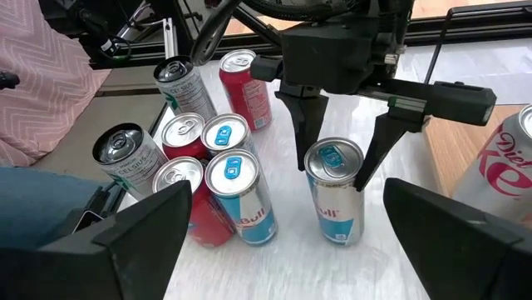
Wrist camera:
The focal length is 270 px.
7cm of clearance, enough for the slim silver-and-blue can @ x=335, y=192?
yes
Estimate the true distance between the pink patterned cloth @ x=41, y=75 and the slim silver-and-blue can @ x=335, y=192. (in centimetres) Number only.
223.3
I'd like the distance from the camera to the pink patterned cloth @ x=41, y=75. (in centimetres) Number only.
177.0
